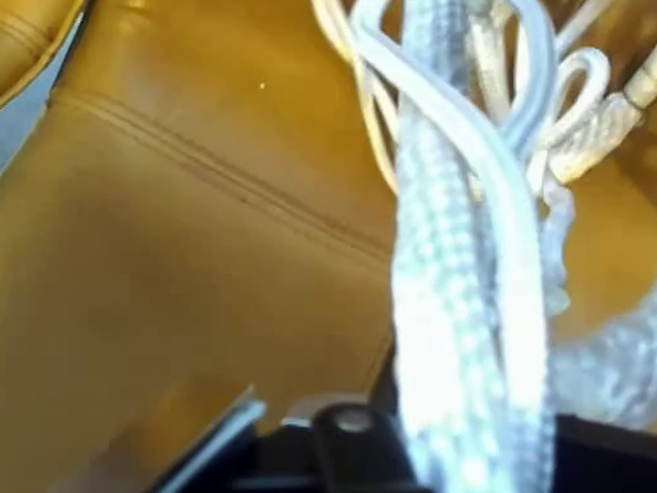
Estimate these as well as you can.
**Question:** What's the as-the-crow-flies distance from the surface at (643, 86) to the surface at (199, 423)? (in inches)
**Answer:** Around 13 inches

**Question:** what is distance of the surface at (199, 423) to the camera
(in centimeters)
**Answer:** Around 12 centimeters

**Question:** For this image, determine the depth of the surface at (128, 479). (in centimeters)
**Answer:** Around 11 centimeters

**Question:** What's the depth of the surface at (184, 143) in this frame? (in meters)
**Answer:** Around 0.46 meters

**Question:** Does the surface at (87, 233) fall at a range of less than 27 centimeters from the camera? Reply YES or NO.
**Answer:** NO

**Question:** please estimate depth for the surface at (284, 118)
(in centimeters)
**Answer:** Around 46 centimeters

